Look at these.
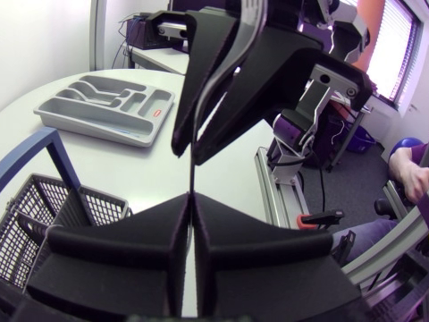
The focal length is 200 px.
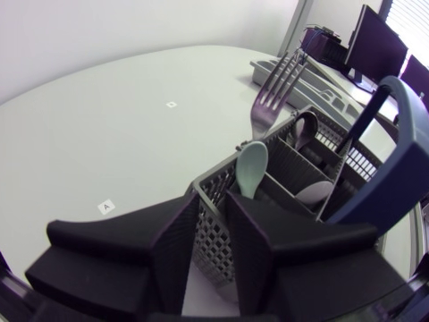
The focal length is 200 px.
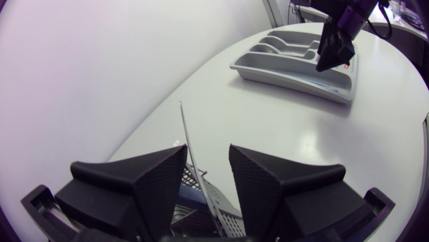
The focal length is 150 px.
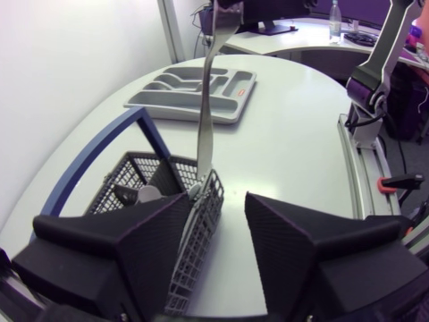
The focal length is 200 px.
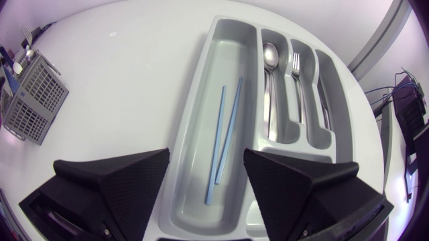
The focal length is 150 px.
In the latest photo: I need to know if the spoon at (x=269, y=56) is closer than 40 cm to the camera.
Yes
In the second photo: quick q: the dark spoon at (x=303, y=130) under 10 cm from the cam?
No
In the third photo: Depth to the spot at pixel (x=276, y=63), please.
Close to 39.7 cm.
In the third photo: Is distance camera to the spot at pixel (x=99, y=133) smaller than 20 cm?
No
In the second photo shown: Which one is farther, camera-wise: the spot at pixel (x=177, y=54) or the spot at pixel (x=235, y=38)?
That would be the spot at pixel (x=235, y=38).
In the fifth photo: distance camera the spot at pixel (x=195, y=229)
I'd say 13.3 cm.
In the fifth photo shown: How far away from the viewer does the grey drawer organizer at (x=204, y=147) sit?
The depth is 19.8 cm.
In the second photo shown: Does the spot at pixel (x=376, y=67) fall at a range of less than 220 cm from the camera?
Yes
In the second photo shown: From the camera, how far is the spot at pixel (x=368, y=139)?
52.7 cm.
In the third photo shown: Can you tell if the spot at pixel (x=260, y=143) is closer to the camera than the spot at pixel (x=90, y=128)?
Yes
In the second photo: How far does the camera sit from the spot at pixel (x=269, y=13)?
Maybe 90.5 cm.
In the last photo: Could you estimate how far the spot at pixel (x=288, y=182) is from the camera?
5.6 cm, roughly.
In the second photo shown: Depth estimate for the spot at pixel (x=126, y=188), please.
The spot at pixel (x=126, y=188) sits about 23.2 cm away.
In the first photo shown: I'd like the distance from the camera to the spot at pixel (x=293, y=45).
Around 8.1 cm.
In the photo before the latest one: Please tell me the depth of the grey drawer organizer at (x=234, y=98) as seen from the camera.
51.9 cm, roughly.
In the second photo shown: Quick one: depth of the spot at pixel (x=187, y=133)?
32.8 cm from the camera.
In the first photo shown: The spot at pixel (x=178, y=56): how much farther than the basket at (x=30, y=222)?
Close to 96.2 cm.
